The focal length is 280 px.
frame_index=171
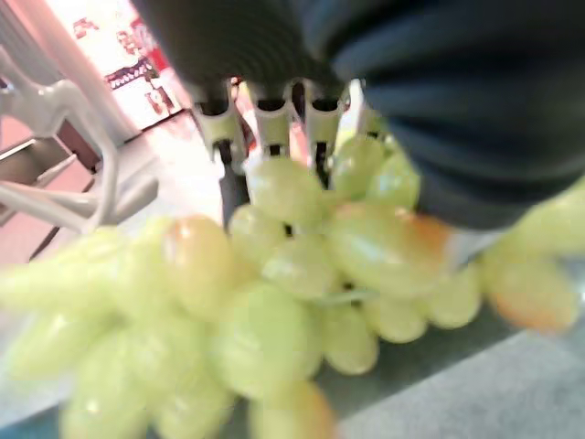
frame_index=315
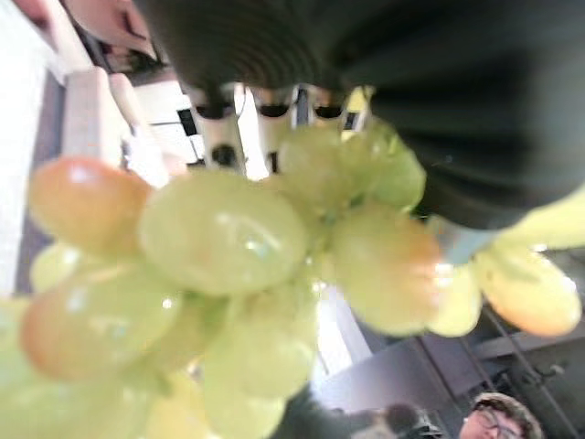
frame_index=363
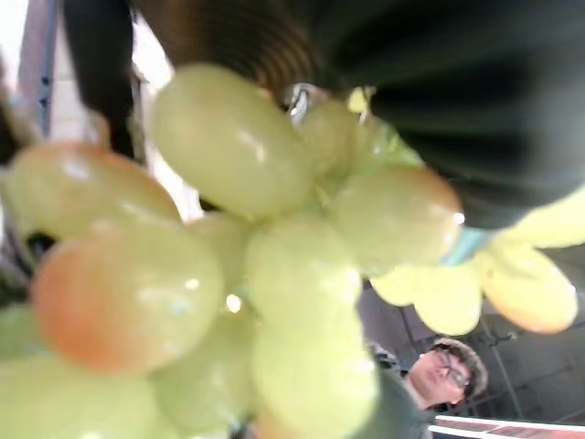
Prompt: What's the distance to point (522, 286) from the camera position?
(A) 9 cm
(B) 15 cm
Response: A

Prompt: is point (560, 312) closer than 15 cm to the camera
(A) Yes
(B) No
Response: A

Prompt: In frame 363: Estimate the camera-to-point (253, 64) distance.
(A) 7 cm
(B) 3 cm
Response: A

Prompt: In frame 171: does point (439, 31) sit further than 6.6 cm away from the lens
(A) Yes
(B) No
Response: B

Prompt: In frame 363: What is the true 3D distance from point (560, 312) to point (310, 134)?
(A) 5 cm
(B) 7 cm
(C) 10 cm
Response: C

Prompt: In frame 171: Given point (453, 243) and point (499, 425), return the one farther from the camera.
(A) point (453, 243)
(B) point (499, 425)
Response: B

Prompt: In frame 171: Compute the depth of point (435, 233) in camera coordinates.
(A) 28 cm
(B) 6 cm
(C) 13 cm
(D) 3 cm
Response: B

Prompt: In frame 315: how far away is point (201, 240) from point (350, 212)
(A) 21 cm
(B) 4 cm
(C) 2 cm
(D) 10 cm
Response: B

